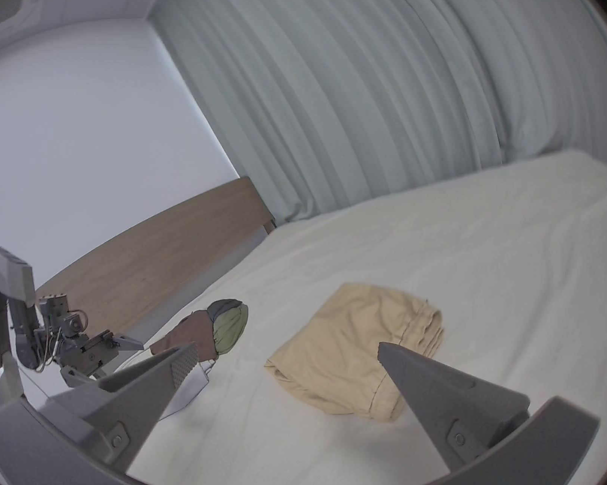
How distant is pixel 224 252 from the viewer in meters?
1.14

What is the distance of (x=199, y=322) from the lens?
543 mm

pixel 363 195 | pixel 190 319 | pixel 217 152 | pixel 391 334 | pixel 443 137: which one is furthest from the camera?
pixel 217 152

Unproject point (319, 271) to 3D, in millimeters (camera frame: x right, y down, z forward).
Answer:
(51, 94, 627)

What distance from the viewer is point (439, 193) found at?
0.74 metres

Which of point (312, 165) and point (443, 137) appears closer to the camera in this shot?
point (443, 137)

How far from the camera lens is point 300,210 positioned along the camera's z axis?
137.9cm

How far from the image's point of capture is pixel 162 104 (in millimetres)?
997

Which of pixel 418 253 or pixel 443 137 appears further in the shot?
pixel 443 137

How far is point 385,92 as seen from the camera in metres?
0.77

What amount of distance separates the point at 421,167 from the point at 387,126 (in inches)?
10.40

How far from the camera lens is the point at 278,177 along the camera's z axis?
129.9 centimetres

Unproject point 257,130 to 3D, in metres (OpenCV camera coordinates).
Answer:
(-0.292, -0.742, 1.165)

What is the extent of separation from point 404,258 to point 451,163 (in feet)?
2.46

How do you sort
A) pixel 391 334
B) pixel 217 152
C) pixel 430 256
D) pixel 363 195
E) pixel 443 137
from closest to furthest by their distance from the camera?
pixel 391 334
pixel 430 256
pixel 443 137
pixel 363 195
pixel 217 152

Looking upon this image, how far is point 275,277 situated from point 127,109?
4.668 feet

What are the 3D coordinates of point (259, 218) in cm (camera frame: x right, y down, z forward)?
(-32.6, -17.6, 140.9)

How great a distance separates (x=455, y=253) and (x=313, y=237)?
63.3cm

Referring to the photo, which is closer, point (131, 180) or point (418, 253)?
point (418, 253)

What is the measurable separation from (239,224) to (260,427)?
46.44 inches

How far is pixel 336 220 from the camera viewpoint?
3.382 ft

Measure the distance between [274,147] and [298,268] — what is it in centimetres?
90.1

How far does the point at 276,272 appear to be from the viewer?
76.3 cm
